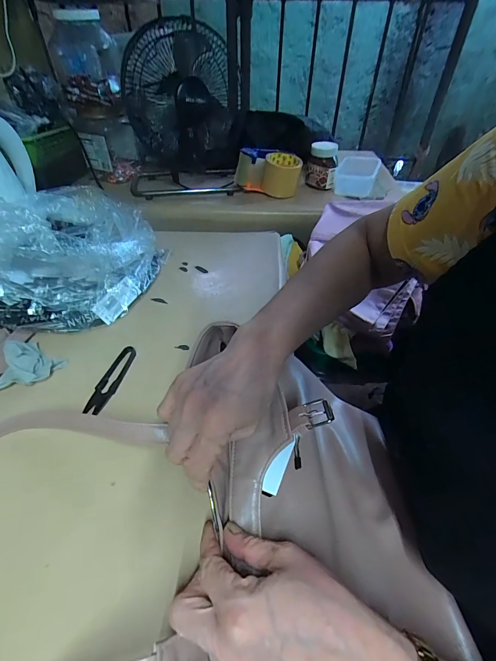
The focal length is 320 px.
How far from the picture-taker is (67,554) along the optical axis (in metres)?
0.260

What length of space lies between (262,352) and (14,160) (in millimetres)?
607

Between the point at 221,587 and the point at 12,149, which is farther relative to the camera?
the point at 12,149

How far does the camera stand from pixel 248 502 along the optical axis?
0.901 feet

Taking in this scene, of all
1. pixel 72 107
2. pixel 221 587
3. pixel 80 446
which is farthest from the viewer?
pixel 72 107

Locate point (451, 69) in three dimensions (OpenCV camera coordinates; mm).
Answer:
(663, -850, 1056)

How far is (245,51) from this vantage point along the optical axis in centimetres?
108.3

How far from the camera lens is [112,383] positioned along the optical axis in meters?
0.380

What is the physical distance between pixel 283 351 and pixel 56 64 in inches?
38.24

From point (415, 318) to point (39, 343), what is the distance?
56.4 cm

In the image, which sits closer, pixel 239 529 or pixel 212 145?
pixel 239 529

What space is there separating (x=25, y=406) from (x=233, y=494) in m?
0.253

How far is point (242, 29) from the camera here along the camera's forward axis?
3.373ft

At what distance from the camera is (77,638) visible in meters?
0.225

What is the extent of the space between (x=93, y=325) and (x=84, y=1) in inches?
40.80

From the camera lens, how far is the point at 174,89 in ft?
2.235

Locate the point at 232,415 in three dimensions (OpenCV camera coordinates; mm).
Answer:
(-12, 64, 244)

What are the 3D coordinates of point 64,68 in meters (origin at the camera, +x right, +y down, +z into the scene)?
(-0.445, -0.635, 0.785)

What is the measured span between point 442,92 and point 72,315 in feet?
4.517

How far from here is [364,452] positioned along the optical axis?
361mm

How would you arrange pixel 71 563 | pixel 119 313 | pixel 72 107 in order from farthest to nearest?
pixel 72 107
pixel 119 313
pixel 71 563

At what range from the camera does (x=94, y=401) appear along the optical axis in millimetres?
365

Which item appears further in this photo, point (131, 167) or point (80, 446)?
point (131, 167)
